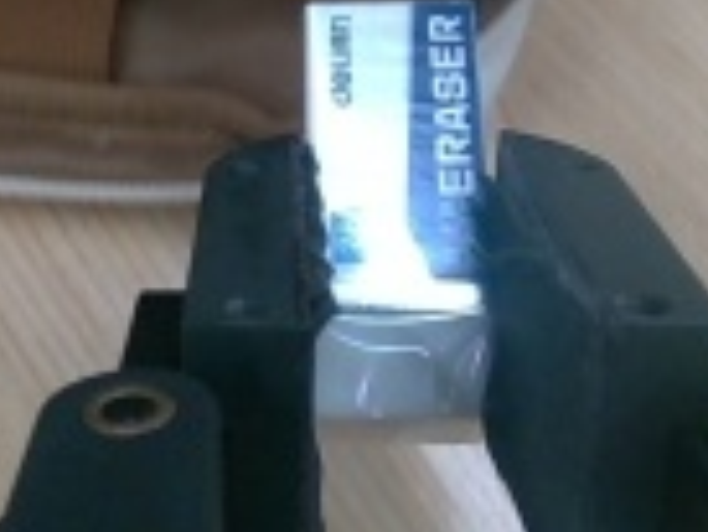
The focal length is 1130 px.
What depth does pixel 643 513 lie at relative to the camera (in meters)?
0.077

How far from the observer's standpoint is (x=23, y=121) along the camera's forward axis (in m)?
0.159

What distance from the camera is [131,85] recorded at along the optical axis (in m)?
0.159

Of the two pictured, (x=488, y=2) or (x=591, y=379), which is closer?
(x=591, y=379)

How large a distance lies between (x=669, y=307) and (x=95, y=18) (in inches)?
4.30

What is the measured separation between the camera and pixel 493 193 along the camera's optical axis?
0.090 meters

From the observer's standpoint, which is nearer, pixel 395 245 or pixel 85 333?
pixel 395 245

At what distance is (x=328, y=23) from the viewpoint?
0.306 feet

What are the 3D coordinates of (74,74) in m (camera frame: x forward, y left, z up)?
(0.159, 0.040, 0.028)

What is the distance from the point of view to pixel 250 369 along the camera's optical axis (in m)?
0.073

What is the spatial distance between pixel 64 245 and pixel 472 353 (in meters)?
0.089

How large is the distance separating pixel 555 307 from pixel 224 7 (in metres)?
0.103

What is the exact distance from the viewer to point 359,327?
8.7 cm

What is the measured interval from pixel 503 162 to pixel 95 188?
80 mm

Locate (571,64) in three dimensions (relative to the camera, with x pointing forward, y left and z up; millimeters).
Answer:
(174, -34, 31)

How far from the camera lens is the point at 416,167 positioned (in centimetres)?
9.0

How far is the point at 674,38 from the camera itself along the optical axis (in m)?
0.176

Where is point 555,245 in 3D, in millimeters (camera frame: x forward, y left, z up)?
(81, -14, 2)

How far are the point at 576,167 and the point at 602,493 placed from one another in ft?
0.092
